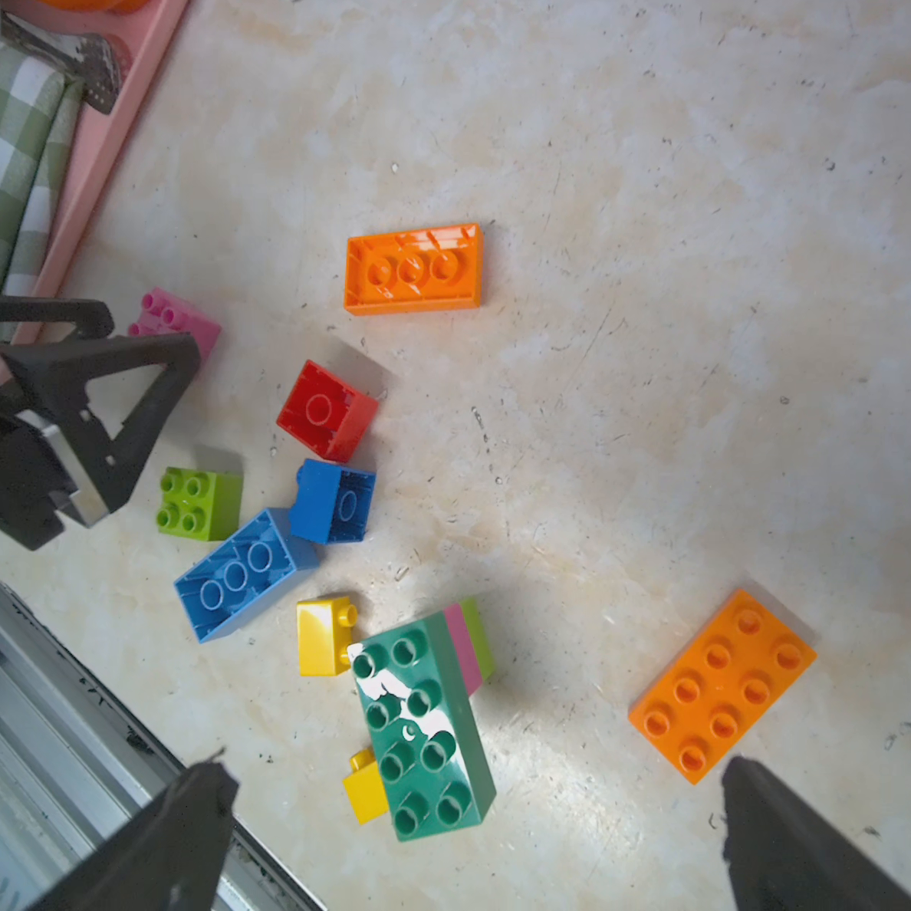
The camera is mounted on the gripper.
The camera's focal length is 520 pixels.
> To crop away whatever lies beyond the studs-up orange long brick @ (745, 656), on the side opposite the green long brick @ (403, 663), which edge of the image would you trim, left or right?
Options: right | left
right
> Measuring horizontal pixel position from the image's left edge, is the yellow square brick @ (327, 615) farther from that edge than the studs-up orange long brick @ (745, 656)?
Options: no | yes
no
